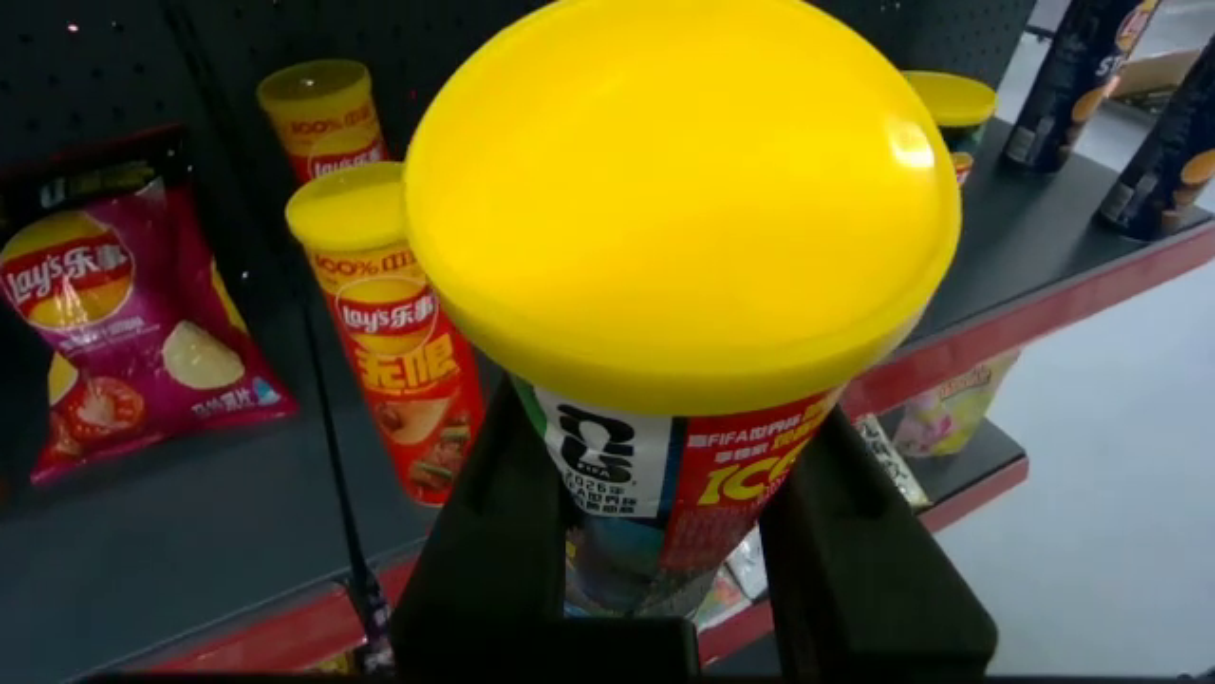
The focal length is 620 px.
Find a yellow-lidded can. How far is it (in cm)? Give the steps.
Location: (686, 209)
Endpoints: (497, 361), (948, 165)
Span in the image = √((948 - 497)² + (361 - 165)²) = 492 px
Real span ≈ 5.0 cm
Distance = focal length × real span / span in the image = 620 × 5.0 / 492 = 6.3 cm
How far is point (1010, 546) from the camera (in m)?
1.33
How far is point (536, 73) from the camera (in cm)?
6.7
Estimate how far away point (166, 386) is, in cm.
42.0
